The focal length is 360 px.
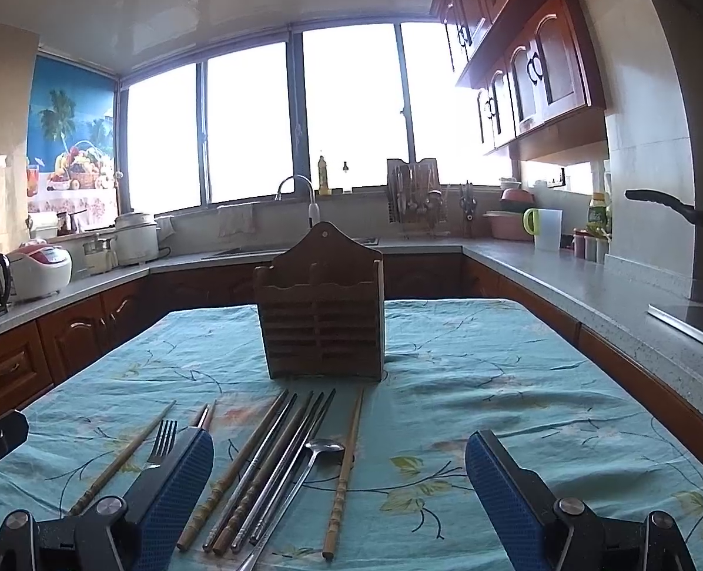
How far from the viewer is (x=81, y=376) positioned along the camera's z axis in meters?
0.44

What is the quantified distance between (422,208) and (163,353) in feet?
4.76

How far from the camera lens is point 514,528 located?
0.218 ft

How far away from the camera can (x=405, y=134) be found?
2030mm

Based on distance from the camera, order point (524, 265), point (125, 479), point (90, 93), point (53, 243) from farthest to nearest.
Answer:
point (90, 93), point (53, 243), point (524, 265), point (125, 479)

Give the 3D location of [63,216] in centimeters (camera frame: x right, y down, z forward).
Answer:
(-155.9, -44.3, 150.2)

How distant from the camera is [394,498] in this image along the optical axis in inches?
8.65

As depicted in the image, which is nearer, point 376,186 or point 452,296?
point 452,296

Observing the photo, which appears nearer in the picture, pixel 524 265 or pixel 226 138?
pixel 524 265

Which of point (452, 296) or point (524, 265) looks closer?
point (524, 265)

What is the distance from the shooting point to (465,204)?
1.73 meters

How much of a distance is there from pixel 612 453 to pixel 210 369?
0.48 m

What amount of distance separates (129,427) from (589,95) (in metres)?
1.18

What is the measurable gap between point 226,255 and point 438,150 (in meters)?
1.35

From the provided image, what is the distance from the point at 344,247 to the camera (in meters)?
0.45

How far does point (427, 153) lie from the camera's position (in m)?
2.03

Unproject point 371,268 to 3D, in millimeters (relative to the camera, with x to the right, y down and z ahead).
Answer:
(24, -20, 439)

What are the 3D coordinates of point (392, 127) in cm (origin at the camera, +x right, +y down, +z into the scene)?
(24.9, -96.0, 203.1)

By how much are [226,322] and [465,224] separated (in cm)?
139.0

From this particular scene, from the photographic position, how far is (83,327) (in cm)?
107.9

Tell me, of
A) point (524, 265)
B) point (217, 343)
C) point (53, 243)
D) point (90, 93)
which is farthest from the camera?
point (90, 93)

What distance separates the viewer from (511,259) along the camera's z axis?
984 mm

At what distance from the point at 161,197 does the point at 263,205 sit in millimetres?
850
